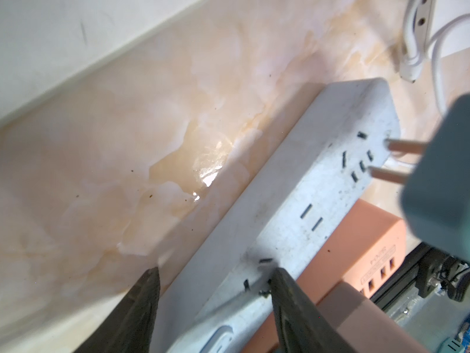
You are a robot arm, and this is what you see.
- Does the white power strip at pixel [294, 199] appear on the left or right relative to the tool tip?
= right
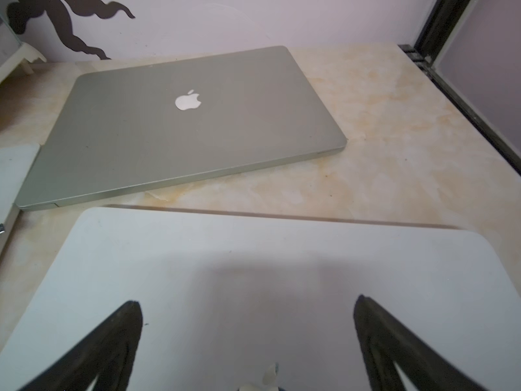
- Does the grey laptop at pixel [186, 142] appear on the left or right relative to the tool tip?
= left
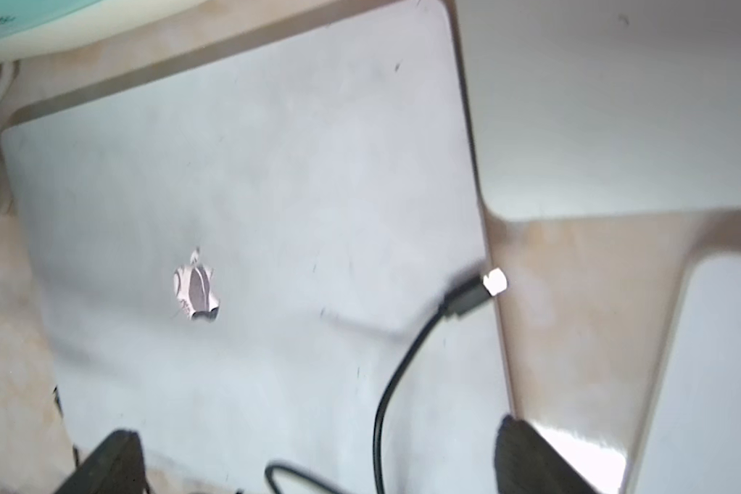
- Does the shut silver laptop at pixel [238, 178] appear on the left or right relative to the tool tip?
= left
